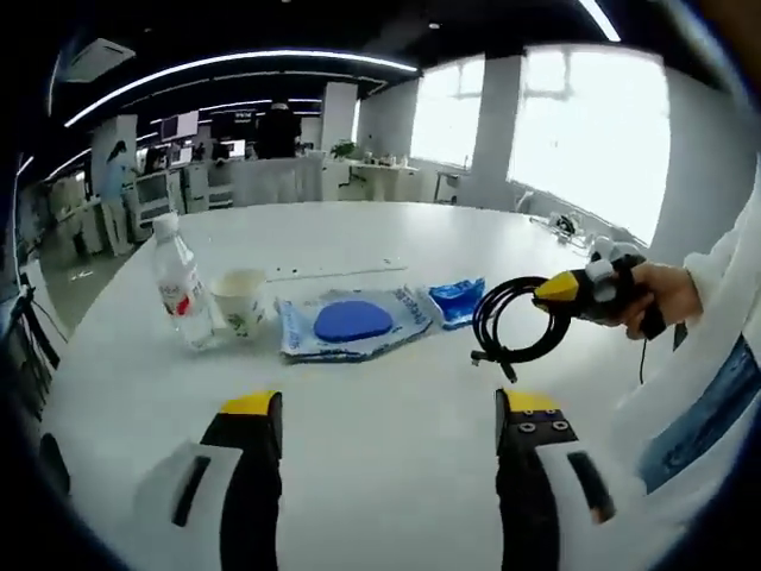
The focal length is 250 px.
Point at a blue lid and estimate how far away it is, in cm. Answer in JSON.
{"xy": [353, 322], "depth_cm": 33.8}
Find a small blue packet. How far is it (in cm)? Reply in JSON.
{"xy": [454, 300], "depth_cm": 40.7}
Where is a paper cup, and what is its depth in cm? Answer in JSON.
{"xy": [240, 305], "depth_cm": 25.1}
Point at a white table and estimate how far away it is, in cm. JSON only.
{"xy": [381, 476], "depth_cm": 17.4}
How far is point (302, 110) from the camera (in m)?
4.588
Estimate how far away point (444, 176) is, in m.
2.968
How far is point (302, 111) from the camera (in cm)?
459.7
